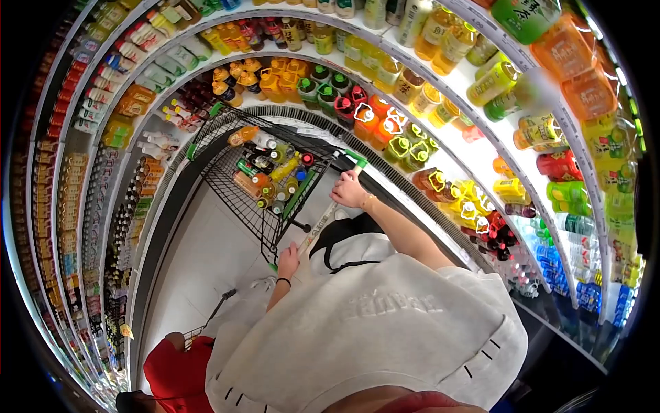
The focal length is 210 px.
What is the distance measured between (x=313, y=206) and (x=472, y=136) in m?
1.208

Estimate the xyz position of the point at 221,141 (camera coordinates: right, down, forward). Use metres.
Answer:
(-0.761, -0.458, 1.321)

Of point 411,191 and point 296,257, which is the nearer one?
point 296,257

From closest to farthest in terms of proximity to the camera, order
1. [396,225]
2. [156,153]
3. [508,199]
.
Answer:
[396,225]
[508,199]
[156,153]

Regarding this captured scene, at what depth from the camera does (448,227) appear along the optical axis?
1141mm

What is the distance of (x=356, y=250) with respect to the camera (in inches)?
22.85

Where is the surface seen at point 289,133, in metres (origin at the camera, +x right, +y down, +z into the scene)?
(-0.198, -0.360, 1.007)

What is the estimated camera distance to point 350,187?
0.669m

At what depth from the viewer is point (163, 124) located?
4.045 feet

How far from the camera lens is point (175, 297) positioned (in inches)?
72.39

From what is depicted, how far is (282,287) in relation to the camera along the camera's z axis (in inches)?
24.43

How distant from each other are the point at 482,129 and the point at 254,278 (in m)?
1.909

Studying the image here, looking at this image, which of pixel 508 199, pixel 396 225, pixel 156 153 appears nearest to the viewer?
pixel 396 225

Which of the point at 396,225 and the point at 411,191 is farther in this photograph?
the point at 411,191

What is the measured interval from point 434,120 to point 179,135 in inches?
65.40

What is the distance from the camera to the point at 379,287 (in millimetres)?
325

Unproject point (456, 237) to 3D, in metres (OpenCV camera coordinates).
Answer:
(0.793, 0.193, 1.135)

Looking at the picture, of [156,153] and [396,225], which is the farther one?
[156,153]

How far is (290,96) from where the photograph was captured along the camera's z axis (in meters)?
1.115

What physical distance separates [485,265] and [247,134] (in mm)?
1723

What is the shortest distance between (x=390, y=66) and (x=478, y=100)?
319mm

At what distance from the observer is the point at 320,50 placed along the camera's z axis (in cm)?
71.0

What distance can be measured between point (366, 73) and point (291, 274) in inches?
31.99
